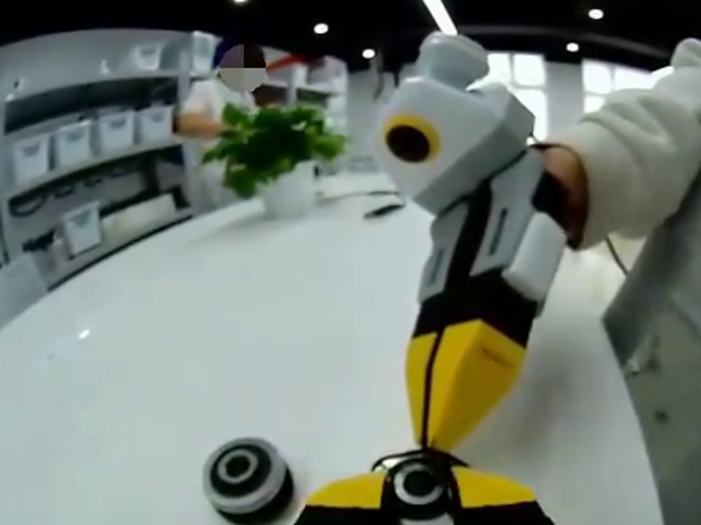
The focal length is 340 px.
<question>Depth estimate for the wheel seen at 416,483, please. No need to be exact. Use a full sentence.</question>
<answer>The wheel seen at 416,483 appears at a camera distance of 11 cm.</answer>
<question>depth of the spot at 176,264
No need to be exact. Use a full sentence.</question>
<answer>The spot at 176,264 lies at roughly 57 cm from the camera.</answer>
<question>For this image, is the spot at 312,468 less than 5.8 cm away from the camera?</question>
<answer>no</answer>
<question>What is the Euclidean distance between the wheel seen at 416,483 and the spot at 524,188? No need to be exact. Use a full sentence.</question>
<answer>The actual distance between the wheel seen at 416,483 and the spot at 524,188 is close to 13 cm.</answer>
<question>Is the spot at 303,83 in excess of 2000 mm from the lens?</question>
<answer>yes</answer>
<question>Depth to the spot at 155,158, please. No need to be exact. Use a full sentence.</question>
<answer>The depth of the spot at 155,158 is 235 cm.</answer>
